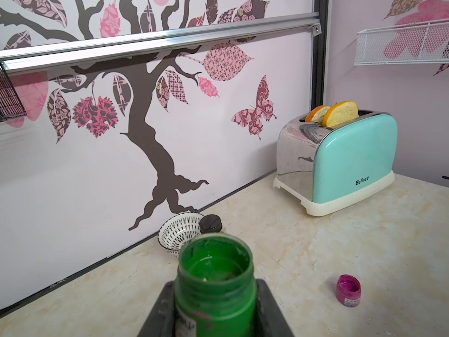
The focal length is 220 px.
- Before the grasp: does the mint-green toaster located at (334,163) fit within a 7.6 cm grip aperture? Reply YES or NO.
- NO
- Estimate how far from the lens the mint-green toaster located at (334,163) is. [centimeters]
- 47 cm.
